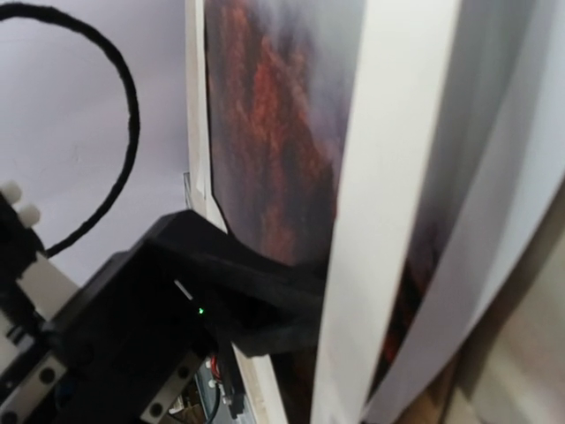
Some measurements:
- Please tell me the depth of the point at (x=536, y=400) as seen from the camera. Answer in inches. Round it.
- 3in
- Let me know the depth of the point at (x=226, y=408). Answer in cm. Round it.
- 49cm
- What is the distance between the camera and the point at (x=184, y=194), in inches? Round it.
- 25in
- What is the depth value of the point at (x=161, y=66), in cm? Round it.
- 49cm
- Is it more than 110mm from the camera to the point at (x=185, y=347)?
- Yep
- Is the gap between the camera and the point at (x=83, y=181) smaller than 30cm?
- Nope
